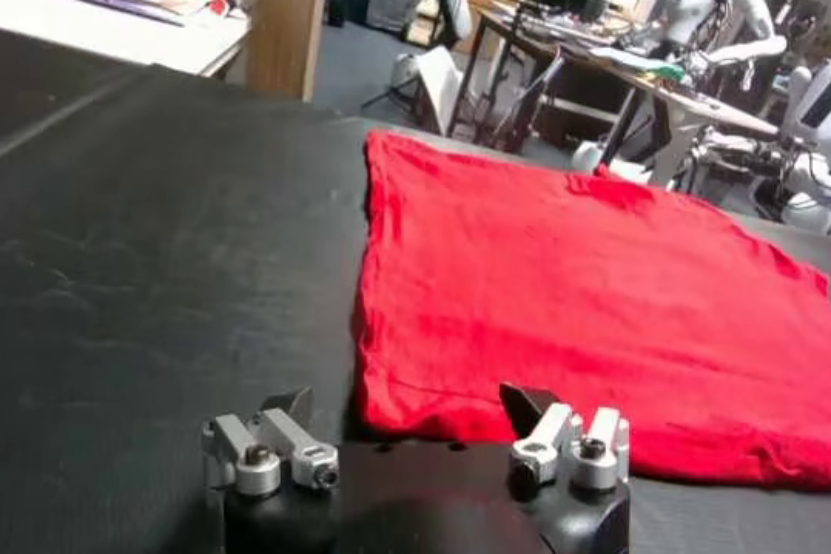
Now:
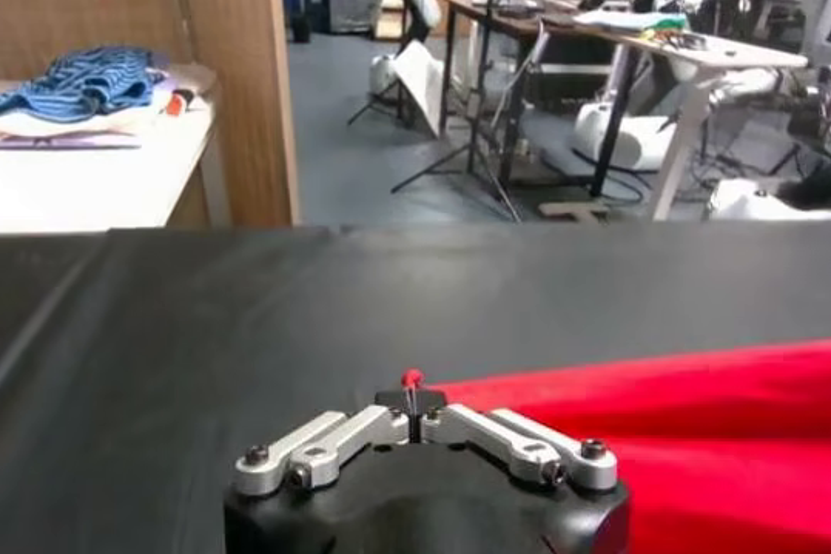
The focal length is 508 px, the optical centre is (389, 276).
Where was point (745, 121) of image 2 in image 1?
[725, 193]
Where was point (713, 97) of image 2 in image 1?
[696, 151]
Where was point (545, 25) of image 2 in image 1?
[561, 51]
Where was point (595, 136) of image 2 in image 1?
[588, 170]
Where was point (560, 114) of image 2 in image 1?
[561, 147]
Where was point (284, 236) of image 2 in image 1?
[293, 104]
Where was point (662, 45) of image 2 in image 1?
[657, 87]
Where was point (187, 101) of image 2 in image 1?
[230, 7]
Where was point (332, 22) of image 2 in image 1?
[368, 15]
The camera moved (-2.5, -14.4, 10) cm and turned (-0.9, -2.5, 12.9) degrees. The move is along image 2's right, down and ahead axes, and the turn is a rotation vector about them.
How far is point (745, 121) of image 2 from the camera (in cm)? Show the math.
In image 1: (725, 193)
Lens distortion: small
Corrected for the turn = (725, 193) rotated by (0.9, 2.5, -12.9) degrees = (730, 104)
Parallax in y = 104 − 121 = -17 px
Pixels from centre = 104 − 276 = -172 px
Depth = (focal length × move down − pixels from centre × move ahead) ÷ parallax = (508 × (-14.4) − (-172) × 10) ÷ (-17) = (-7315.2 − (-1720)) ÷ (-17) = -5595.2 ÷ (-17) = 329.1 cm
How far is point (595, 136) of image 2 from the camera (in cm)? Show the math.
In image 1: (588, 170)
Lens distortion: small
Corrected for the turn = (588, 170) rotated by (0.9, 2.5, -12.9) degrees = (584, 115)
Parallax in y = 115 − 136 = -21 px
Pixels from centre = 115 − 276 = -161 px
Depth = (focal length × move down − pixels from centre × move ahead) ÷ parallax = (508 × (-14.4) − (-161) × 10) ÷ (-21) = (-7315.2 − (-1610)) ÷ (-21) = -5705.2 ÷ (-21) = 271.7 cm
